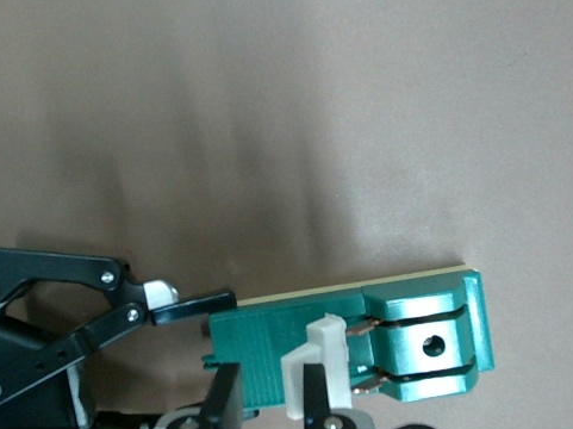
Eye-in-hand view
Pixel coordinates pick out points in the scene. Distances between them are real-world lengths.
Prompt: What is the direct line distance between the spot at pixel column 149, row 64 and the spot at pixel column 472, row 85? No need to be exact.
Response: 15 cm.

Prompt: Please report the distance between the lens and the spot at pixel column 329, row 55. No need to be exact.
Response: 22 cm.

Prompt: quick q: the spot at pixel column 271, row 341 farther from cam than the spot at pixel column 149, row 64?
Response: No.

